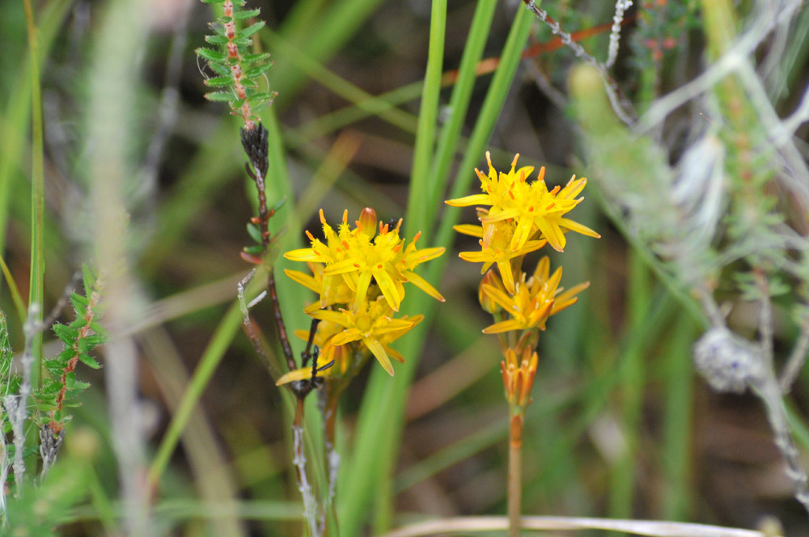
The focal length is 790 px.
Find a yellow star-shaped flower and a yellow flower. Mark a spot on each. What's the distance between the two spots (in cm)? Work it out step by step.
Yellow star-shaped flower: pixel (532, 299), depth ≈ 10.7 cm
Yellow flower: pixel (363, 262), depth ≈ 10.0 cm
Gap across the image ≈ 2.3 cm
Depth gap = 10.7 - 10.0 = 0.7 cm
Straight-line distance = √(gap across the image² + depth gap²) = √(2.3² + 0.7²) = 2.4 cm
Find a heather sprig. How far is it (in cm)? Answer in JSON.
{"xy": [73, 354], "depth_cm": 9.9}
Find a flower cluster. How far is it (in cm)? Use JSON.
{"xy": [506, 249], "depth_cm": 10.7}
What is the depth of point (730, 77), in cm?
10.9
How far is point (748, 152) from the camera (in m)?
0.107
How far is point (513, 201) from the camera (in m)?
0.104
